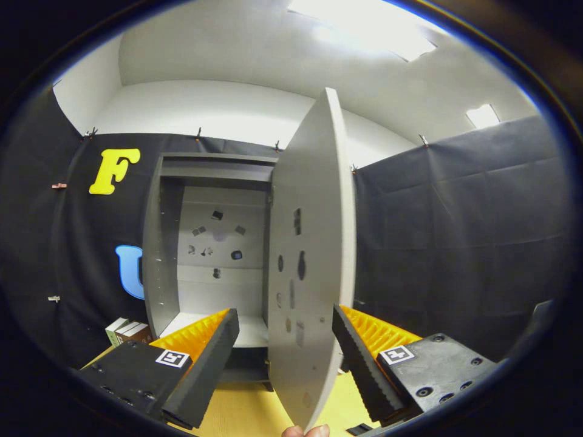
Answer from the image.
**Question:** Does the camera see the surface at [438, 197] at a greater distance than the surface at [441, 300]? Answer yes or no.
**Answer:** Yes.

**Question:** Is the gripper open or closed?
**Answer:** Open

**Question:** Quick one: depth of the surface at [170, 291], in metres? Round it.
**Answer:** 0.59 m.

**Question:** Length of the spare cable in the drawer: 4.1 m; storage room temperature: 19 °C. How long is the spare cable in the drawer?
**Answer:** The spare cable is 4.1 m long.

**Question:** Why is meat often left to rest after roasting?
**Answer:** Resting lets the juices settle back through the meat so that fewer run out when it is cut.

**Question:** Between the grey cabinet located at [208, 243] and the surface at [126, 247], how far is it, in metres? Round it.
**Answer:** 0.43 m.

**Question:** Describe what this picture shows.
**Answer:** A wide-angle view shows a two-fingered gripper with orange and black fingers in front of a grey cabinet with its door open, with black-draped walls and a yellow letter F and a blue letter U to the left.

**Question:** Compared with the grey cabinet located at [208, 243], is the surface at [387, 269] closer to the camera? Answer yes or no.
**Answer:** No.

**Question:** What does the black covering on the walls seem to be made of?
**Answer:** Fabric or cloth

